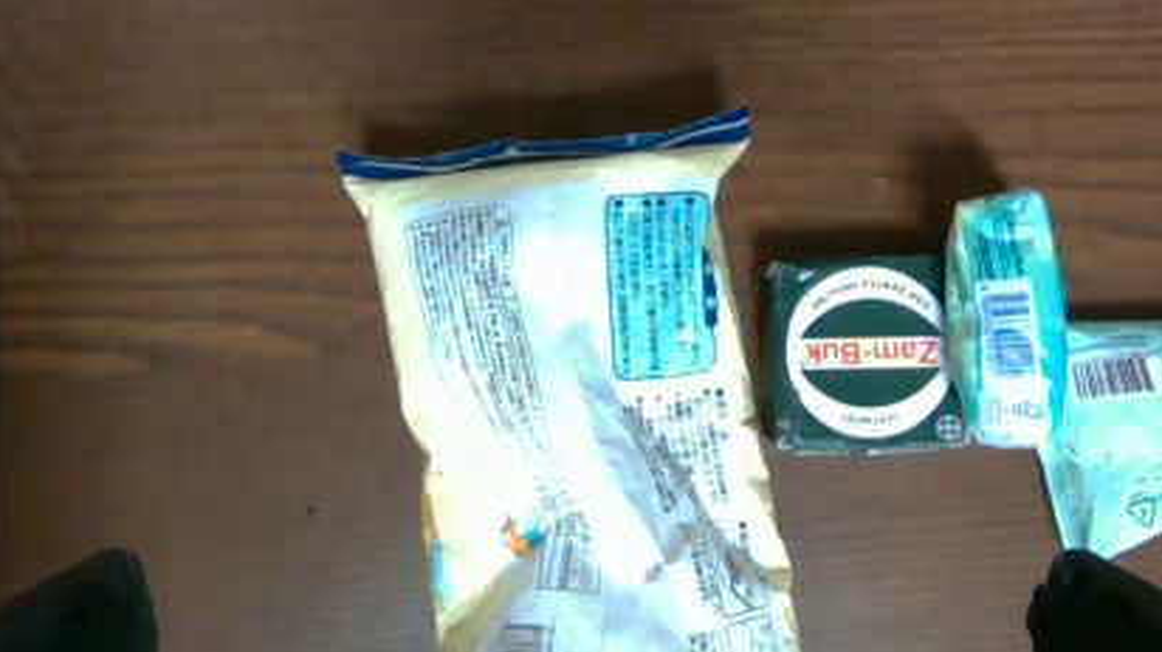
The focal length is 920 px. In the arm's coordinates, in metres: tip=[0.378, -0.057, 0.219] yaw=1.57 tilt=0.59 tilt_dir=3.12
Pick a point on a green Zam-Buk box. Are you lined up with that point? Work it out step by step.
Green Zam-Buk box: pixel (855, 373)
Spot straight below the gripper: (571, 474)
Gap right in the picture ≈ 0.091 m
Gap up in the picture ≈ 0.032 m
Picture right, in the arm's axes = (cos(yaw), sin(yaw)) = (cos(1.57), sin(1.57)) = (0.001, 1.000)
Picture up, in the arm's axes = (-sin(yaw), cos(yaw)) = (-1.000, 0.001)
Move = gap right * picture right + gap up * picture up = 0.091 * (0.001, 1.000) + 0.032 * (-1.000, 0.001) = (-0.032, 0.091) m
Goal = tip + move = (0.378, -0.057) + (-0.032, 0.091) = (0.346, 0.034) m
Distance to move = sqrt((-0.032)^2 + 0.091^2) = 0.096 m
Lined up (within 0.02 m)? 0.096 >= 0.02, so no
